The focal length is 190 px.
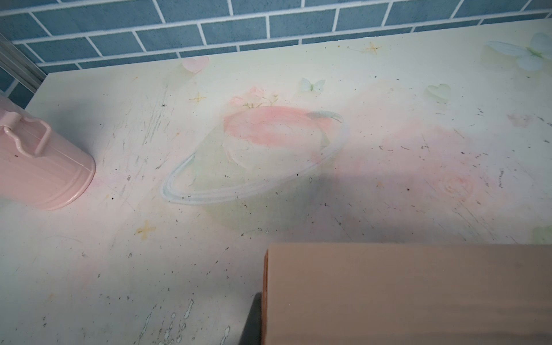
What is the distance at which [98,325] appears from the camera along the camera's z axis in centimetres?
19.7

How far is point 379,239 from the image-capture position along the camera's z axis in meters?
0.215

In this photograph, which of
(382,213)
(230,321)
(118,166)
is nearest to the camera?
(230,321)

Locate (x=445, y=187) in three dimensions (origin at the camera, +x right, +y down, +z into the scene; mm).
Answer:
(215, 3, 236)

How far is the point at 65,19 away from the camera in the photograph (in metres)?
0.313

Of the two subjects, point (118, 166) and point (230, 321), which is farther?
point (118, 166)

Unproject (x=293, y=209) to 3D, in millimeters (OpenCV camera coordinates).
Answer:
(28, 29, 236)

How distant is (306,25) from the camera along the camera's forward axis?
0.360m

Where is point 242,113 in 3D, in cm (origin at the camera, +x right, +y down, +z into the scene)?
(-4.4, -10.5, 30.7)

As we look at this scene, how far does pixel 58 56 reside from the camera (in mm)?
352

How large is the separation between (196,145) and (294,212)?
0.171 meters

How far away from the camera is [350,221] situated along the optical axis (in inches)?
8.87

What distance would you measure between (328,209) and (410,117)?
0.189 metres

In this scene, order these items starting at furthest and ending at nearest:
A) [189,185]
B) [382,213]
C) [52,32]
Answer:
[52,32], [189,185], [382,213]

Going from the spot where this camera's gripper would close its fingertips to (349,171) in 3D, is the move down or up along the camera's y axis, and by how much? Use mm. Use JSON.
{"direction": "up", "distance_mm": 66}

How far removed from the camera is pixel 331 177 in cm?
25.1

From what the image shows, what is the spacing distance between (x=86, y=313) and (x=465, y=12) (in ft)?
2.403

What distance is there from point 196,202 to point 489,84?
47.1cm

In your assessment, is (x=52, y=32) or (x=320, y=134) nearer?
(x=320, y=134)

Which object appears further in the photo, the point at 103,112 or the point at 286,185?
the point at 103,112

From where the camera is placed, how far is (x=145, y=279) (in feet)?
0.698

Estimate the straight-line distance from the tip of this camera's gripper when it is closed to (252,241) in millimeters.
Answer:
129

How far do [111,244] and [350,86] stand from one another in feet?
1.303

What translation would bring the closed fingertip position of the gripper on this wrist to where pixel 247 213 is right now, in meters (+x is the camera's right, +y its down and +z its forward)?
(-0.027, -0.017, 0.141)

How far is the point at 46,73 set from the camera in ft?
1.217

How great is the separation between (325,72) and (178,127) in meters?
0.260

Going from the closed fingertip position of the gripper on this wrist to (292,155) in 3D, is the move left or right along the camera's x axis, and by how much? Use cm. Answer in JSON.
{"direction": "right", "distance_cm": 3.1}
